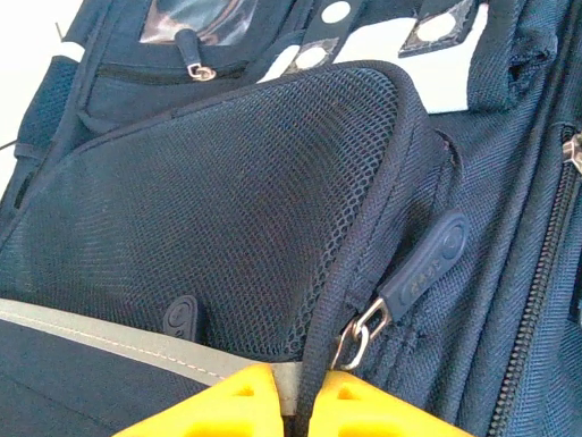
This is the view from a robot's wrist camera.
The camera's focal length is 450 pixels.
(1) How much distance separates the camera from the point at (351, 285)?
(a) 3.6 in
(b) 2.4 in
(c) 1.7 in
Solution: a
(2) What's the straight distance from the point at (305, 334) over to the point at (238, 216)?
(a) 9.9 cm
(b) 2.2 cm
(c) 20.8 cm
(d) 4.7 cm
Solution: d
